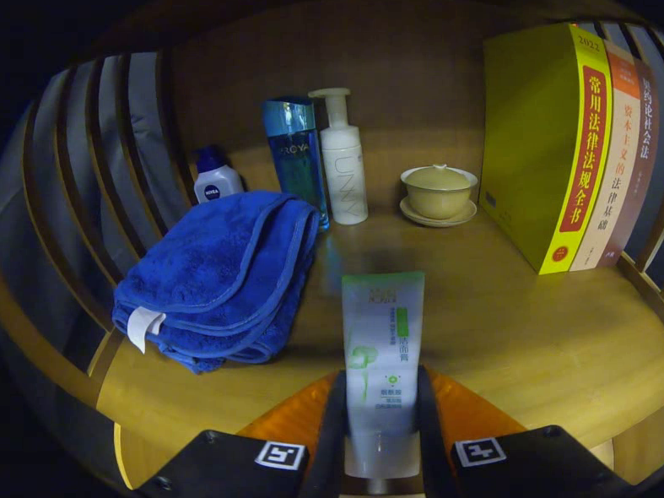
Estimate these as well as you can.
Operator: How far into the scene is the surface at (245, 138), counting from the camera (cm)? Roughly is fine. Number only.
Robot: 32
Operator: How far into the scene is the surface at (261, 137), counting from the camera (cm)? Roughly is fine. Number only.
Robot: 32
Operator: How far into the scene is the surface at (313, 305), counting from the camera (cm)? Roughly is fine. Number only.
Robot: 22
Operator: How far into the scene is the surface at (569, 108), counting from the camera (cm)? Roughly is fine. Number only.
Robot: 12
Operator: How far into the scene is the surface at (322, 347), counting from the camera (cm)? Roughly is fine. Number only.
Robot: 18
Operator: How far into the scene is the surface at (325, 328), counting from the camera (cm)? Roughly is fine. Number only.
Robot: 20
